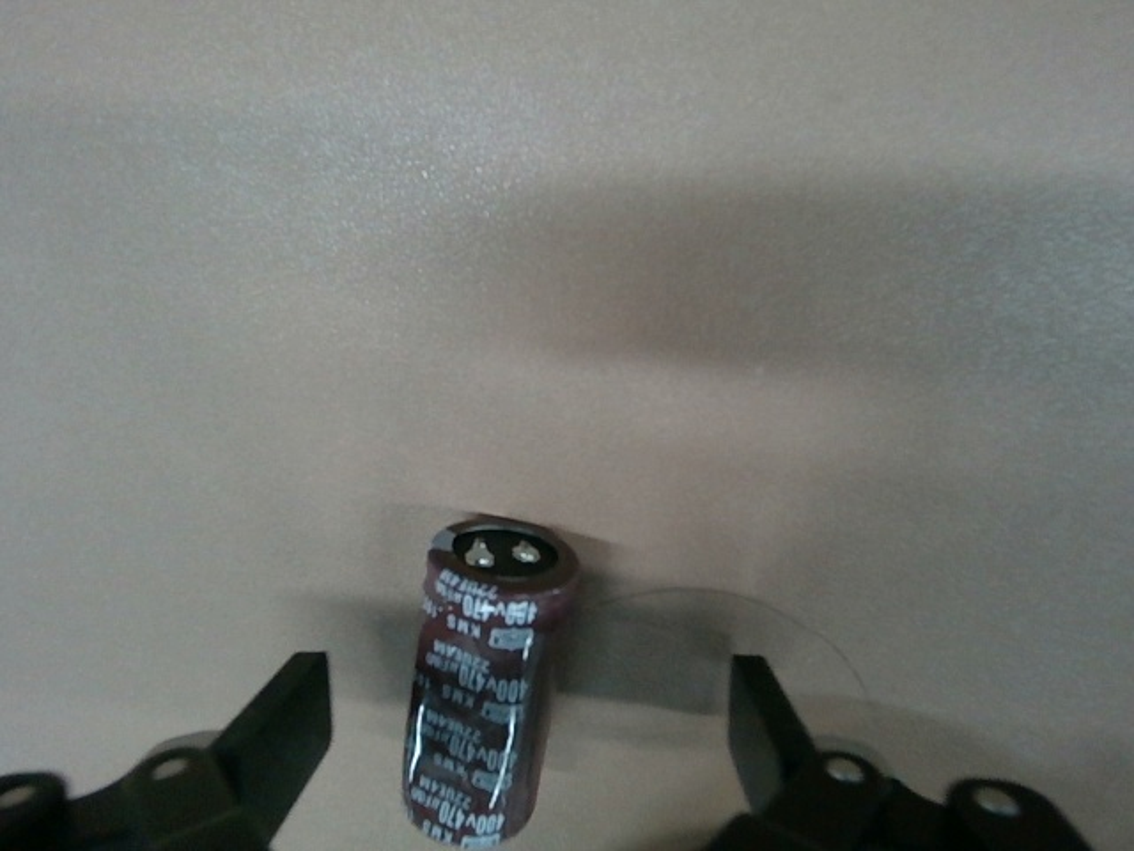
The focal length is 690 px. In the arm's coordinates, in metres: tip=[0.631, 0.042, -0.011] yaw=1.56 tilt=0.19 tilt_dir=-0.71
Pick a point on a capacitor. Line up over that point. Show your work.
Capacitor: pixel (482, 685)
Going straight down, the gripper lands at: (529, 692)
Error right in the image ≈ -0.002 m
Error up in the image ≈ 0.023 m
Image right, in the arm's axes = (cos(yaw), sin(yaw)) = (cos(1.56), sin(1.56)) = (0.011, 1.000)
Image up, in the arm's axes = (-sin(yaw), cos(yaw)) = (-1.000, 0.011)
Move = error right × image right + error up × image up = -0.002 × (0.011, 1.000) + 0.023 × (-1.000, 0.011) = (-0.023, -0.002) m
Target = tip + move = (0.631, 0.042) + (-0.023, -0.002) = (0.608, 0.040) m
Length of the move = √((-0.023)² + (-0.002)²) = 0.023 m
Lined up before moving (within 0.02 m)? 0.023 ≥ 0.02, so no
